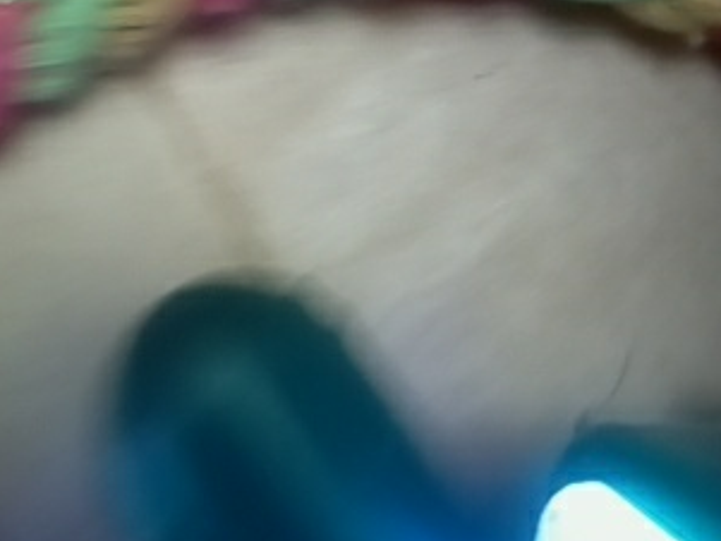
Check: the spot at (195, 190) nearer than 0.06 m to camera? no
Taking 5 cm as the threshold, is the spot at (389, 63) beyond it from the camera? yes
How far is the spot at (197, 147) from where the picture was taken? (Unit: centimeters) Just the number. 7.8
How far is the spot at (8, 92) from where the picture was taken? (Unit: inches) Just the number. 2.8
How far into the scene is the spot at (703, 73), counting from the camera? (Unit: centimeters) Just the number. 8.8
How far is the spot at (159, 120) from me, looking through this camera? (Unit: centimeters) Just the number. 7.8
